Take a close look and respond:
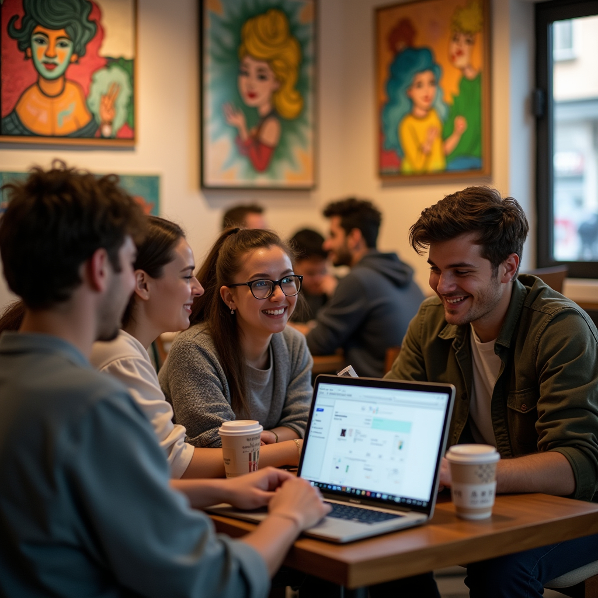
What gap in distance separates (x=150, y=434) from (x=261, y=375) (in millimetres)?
1064

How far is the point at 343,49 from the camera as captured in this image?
502 cm

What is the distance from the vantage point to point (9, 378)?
1.14 meters

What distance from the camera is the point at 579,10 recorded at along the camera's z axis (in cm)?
404

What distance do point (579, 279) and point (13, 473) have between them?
3612mm

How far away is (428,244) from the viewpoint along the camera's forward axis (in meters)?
2.06

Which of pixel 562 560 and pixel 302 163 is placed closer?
pixel 562 560

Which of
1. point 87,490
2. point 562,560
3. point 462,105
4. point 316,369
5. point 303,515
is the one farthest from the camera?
point 462,105

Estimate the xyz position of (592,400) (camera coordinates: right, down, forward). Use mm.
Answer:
(670, 233, 1770)

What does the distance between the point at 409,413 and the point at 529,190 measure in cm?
305

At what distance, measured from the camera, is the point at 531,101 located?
4203 mm

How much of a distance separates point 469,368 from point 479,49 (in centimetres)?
268

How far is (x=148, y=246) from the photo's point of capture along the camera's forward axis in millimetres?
1885

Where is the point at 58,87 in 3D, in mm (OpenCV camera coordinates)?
(-1266, -1112, 4082)

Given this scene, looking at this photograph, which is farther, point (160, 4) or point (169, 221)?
point (160, 4)

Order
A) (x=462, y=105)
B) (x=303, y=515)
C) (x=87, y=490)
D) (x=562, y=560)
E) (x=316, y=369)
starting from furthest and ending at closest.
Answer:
(x=462, y=105) > (x=316, y=369) > (x=562, y=560) > (x=303, y=515) > (x=87, y=490)

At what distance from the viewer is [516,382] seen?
1938 millimetres

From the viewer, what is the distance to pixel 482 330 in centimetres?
207

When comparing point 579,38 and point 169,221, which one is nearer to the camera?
point 169,221

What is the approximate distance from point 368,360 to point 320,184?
161 cm

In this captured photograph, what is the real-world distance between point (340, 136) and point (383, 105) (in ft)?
1.38

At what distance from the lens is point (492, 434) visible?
2035 millimetres

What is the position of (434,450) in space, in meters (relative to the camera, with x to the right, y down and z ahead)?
(0.26, 0.29, 1.46)
